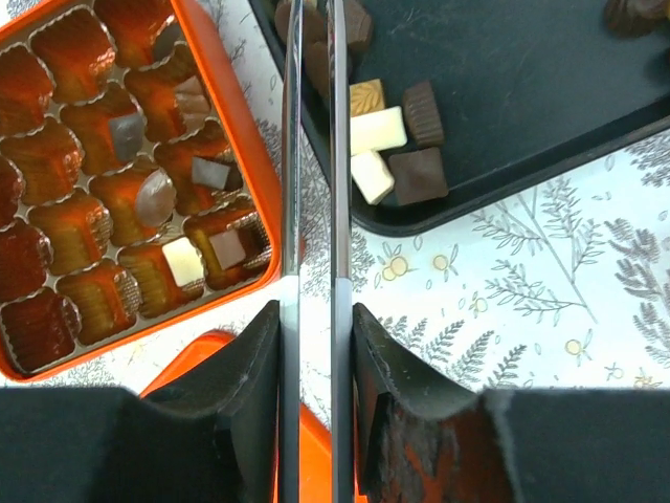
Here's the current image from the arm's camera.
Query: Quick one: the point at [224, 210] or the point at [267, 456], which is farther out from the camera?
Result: Looks like the point at [224, 210].
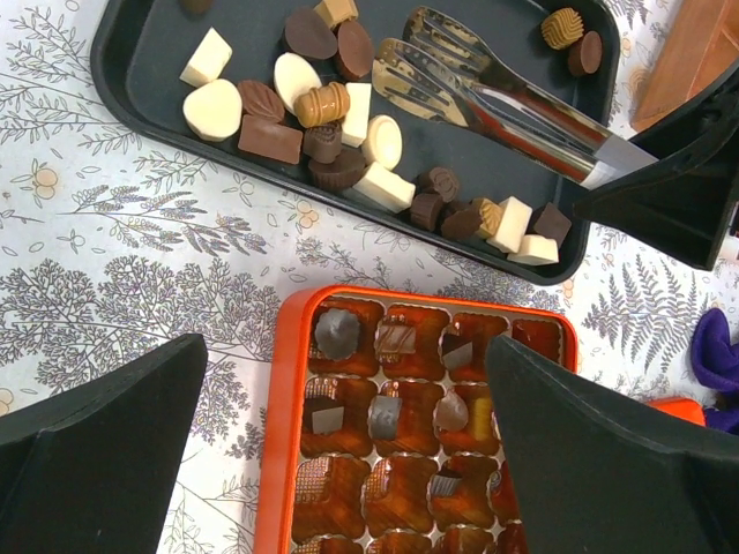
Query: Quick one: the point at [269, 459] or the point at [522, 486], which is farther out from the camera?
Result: Looks like the point at [269, 459].
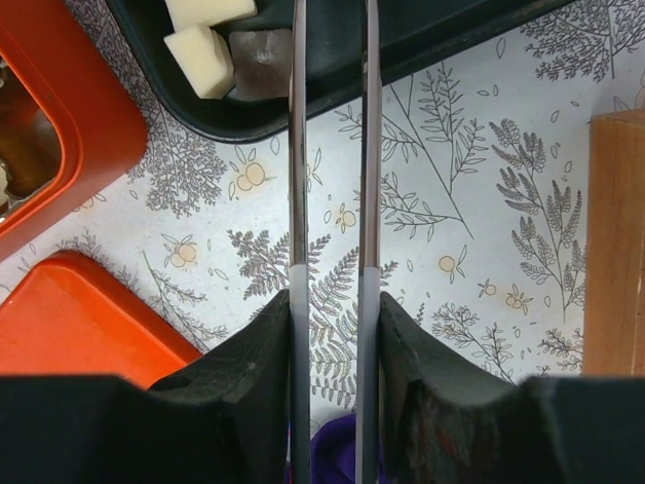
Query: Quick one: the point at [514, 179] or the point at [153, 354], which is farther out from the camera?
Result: Looks like the point at [153, 354].
